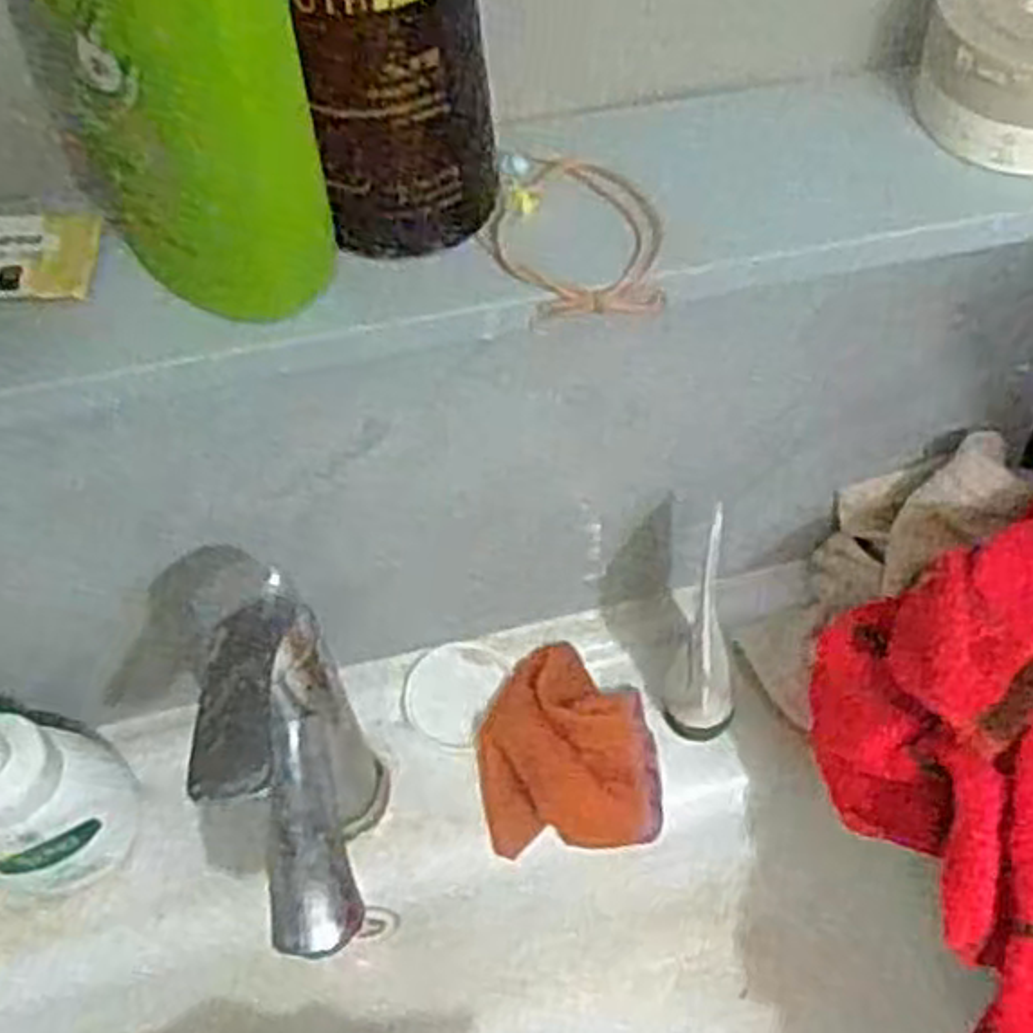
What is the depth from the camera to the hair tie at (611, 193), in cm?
37.3
